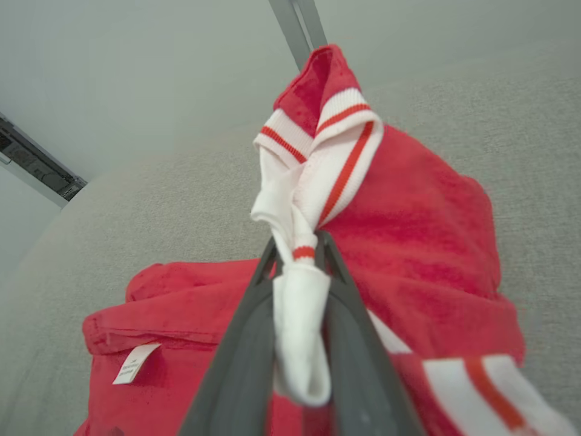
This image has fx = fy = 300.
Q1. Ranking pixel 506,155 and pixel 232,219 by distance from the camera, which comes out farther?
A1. Pixel 232,219.

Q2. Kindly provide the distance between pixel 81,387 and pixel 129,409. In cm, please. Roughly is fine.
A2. 10 cm.

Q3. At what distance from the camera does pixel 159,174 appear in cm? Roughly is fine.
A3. 45 cm.

